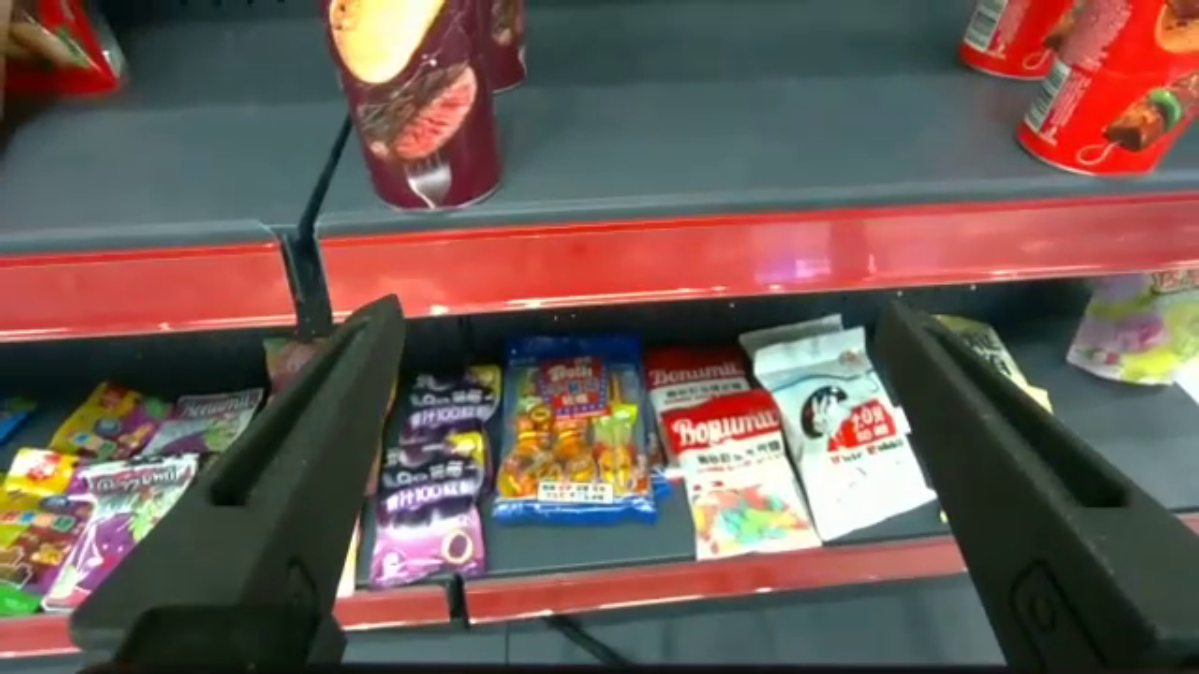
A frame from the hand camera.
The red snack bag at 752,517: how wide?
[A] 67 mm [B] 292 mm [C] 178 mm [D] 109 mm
[D]
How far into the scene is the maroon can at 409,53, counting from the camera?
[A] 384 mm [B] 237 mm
[B]
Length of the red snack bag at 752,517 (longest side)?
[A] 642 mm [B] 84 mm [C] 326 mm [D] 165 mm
[D]
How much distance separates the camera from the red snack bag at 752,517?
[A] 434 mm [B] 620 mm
[B]
